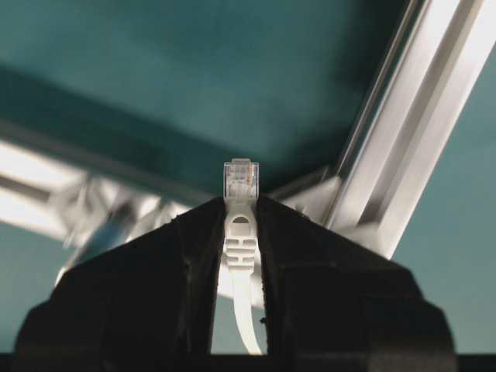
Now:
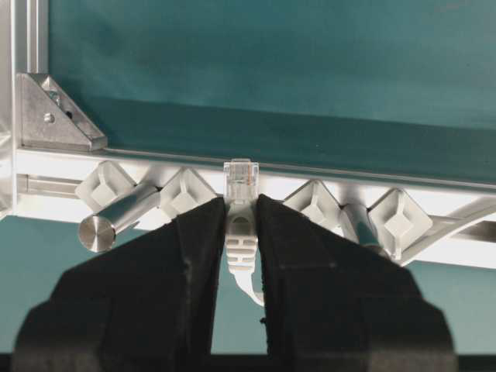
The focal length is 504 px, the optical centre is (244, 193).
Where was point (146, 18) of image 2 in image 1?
out of view
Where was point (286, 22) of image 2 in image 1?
out of view
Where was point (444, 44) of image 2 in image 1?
[66, 11]
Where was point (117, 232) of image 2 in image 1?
out of view
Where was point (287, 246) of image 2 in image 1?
on the gripper
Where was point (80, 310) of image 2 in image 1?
on the gripper
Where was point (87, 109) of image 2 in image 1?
out of view
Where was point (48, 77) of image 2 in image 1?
out of view
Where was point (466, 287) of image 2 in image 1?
[62, 247]
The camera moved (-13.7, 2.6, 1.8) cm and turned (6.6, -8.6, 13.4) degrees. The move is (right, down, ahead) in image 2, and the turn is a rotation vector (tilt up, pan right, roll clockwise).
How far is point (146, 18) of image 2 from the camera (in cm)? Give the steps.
In image 1: out of view, so can't triangulate
Depth ≈ 22.0 cm
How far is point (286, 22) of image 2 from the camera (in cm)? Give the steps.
In image 1: out of view, so can't triangulate
Depth ≈ 21.4 cm
